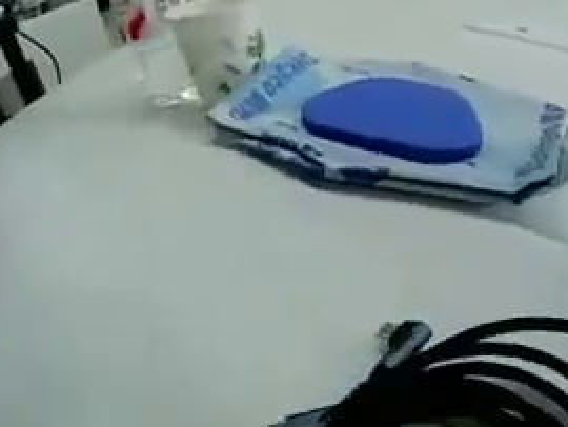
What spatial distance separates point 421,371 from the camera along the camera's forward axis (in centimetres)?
12.6

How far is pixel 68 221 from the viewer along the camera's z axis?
0.862 feet

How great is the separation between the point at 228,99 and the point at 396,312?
18.9 centimetres

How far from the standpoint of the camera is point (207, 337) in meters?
0.170

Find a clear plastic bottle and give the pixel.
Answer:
(150, 30)

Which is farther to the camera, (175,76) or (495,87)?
(175,76)

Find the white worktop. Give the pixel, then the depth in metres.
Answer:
(83, 324), 0.189 metres

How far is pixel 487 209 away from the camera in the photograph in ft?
0.642

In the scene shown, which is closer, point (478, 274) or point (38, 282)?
point (478, 274)

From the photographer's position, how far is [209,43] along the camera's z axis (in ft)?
0.958

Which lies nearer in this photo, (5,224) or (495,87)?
(495,87)

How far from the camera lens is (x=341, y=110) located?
0.265 metres

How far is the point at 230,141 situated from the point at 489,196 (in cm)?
16.7

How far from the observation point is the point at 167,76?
35.1cm

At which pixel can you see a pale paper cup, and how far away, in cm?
(217, 43), 29.2 cm

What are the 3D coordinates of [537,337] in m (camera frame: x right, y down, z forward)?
(0.092, 0.042, 0.138)

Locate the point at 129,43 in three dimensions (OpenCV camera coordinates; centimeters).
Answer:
(-12.5, -14.2, 33.0)

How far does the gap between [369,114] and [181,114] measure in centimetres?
16.1

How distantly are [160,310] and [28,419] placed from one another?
7.9 cm

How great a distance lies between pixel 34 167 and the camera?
13.77 inches
